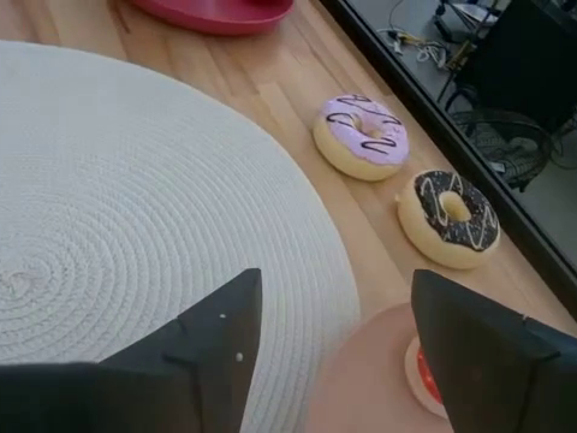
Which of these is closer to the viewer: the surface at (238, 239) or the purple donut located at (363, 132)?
The surface at (238, 239).
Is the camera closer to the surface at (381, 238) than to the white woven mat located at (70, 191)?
No.
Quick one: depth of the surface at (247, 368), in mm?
About 86 mm.
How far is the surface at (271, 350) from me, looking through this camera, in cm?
About 21.1 cm.
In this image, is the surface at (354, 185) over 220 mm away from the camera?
Yes.
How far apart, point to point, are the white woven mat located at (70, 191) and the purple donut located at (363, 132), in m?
About 0.216 m.
